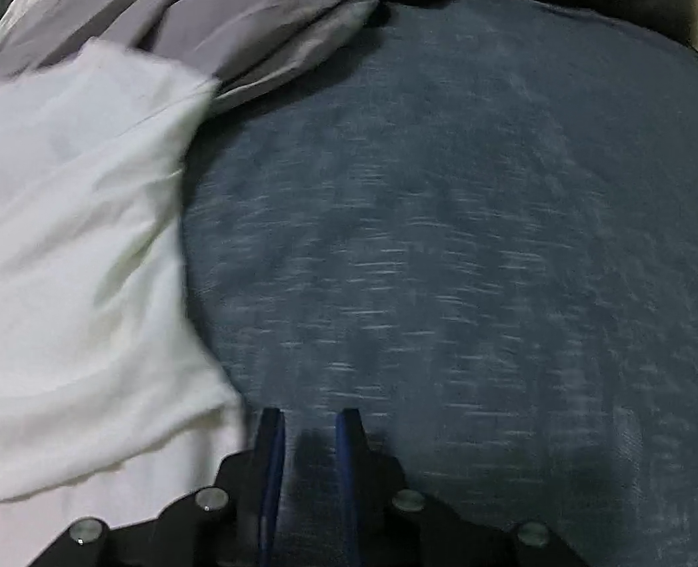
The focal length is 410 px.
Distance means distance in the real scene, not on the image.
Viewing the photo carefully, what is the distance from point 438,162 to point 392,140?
0.100ft

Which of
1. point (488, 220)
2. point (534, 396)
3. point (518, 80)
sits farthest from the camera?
point (518, 80)

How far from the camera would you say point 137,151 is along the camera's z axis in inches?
7.46

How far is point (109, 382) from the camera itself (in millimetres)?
122

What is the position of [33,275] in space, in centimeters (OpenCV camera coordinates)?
(-15.0, -0.7, 15.3)

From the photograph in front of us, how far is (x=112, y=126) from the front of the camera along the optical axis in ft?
0.646

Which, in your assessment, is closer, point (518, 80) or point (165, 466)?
point (165, 466)

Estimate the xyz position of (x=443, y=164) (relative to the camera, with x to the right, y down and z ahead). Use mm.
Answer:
(51, -63, 207)

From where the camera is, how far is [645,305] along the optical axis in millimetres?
151

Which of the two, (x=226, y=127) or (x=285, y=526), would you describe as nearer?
(x=285, y=526)

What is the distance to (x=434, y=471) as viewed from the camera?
0.383 ft

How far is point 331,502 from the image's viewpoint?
0.112 m

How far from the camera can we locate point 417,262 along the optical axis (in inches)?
6.57

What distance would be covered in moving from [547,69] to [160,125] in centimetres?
31.6

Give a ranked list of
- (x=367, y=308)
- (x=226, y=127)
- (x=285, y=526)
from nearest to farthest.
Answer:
(x=285, y=526), (x=367, y=308), (x=226, y=127)

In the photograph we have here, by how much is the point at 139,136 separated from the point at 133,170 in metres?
0.025

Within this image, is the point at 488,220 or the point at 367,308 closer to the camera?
the point at 367,308

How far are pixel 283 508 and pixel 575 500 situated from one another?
0.096 meters

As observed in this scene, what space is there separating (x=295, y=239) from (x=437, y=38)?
0.951ft

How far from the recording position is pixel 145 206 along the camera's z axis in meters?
0.168

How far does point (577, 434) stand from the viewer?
4.72 inches

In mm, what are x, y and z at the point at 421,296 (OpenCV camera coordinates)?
(28, 5, 157)

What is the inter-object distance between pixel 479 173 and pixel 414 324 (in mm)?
101
